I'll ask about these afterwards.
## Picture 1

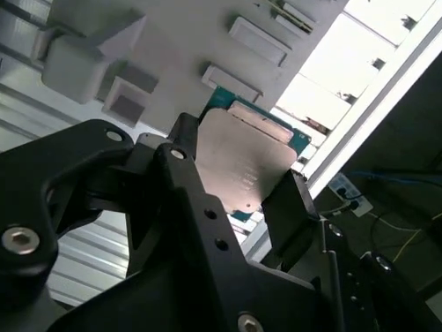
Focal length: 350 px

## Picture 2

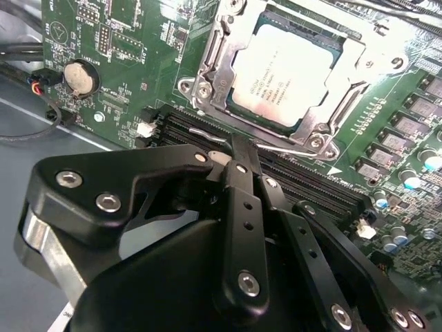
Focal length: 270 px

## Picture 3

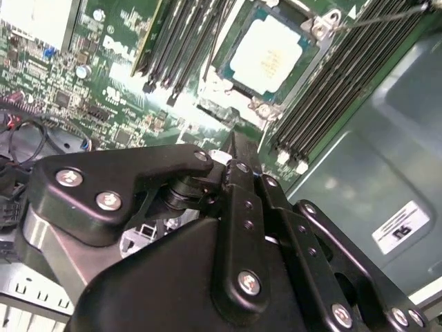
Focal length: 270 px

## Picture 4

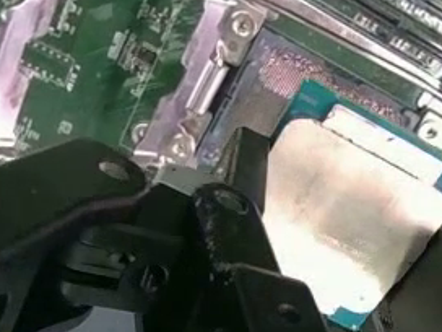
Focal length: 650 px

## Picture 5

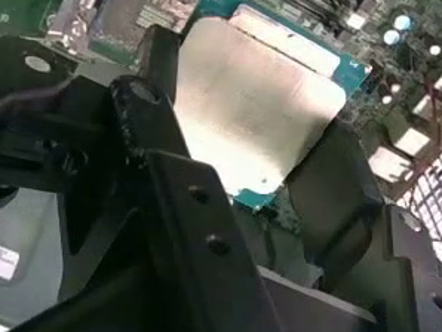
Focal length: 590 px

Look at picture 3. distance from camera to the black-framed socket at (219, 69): 21.4 centimetres
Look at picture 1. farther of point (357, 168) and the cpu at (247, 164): Point (357, 168)
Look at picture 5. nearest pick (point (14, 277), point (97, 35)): Point (14, 277)
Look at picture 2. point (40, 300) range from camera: 11.3 centimetres
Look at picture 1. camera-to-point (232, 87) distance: 32.4 centimetres
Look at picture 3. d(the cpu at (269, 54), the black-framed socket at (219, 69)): 4.0 centimetres
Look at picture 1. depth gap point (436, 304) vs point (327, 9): 132.5 centimetres
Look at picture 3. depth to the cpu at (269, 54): 20.2 centimetres
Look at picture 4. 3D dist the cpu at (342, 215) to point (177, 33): 9.6 centimetres
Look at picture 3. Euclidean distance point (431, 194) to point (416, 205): 0.9 centimetres
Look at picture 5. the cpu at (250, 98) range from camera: 14.6 centimetres
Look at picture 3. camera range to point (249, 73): 21.0 centimetres
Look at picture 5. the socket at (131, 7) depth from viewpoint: 30.4 centimetres
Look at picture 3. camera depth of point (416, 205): 14.7 centimetres
